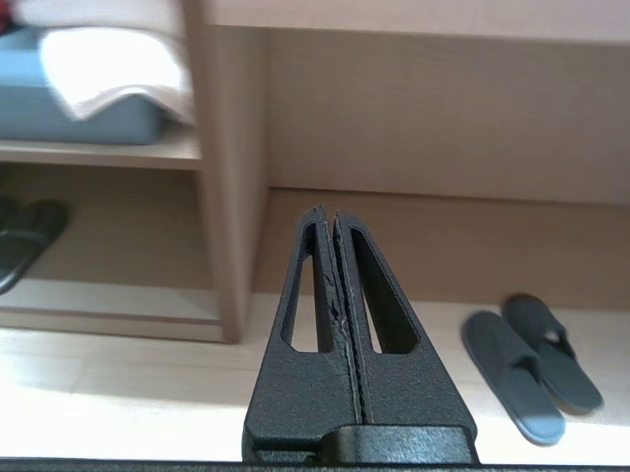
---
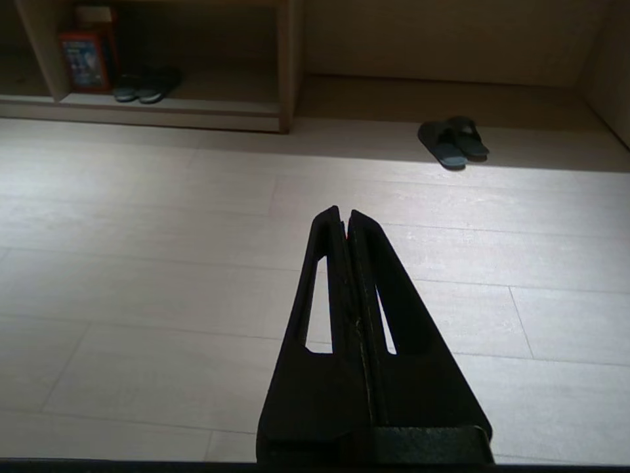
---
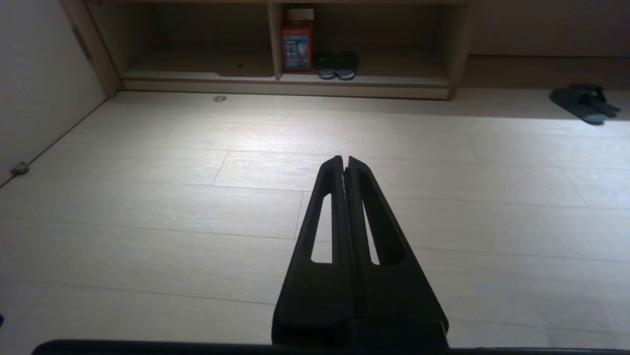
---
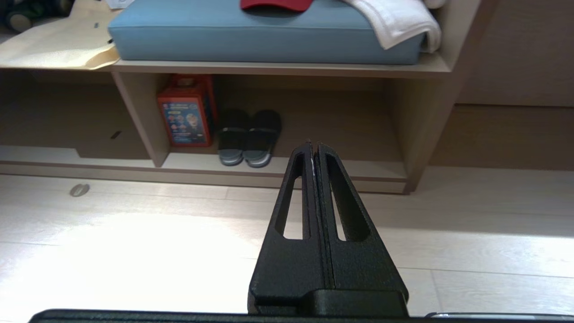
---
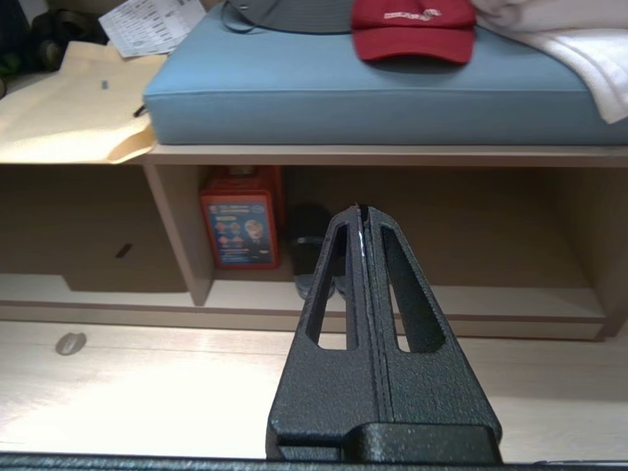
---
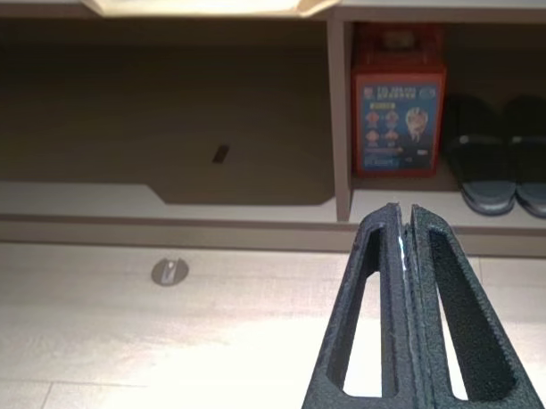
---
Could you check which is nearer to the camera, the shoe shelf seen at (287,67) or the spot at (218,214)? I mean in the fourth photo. the shoe shelf seen at (287,67)
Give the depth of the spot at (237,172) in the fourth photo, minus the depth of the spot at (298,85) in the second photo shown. -698 mm
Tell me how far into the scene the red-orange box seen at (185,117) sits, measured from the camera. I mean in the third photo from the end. 926 mm
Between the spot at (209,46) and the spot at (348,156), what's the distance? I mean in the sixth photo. 555 mm
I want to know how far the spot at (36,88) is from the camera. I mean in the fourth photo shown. 1276 mm
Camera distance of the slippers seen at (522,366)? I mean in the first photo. 818 mm
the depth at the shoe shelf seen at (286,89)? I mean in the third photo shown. 1531 mm
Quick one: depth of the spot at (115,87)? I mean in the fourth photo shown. 1272 mm
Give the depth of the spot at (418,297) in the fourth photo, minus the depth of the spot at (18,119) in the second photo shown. -793 mm
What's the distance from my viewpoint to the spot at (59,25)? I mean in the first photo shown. 571 mm
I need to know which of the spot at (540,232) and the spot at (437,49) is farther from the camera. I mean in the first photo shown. the spot at (540,232)
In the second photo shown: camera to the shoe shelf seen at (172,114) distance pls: 1471 mm
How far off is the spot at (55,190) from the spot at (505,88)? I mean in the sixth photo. 827 mm
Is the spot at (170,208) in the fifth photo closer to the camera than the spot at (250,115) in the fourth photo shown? yes
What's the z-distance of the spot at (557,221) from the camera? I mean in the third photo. 958 mm
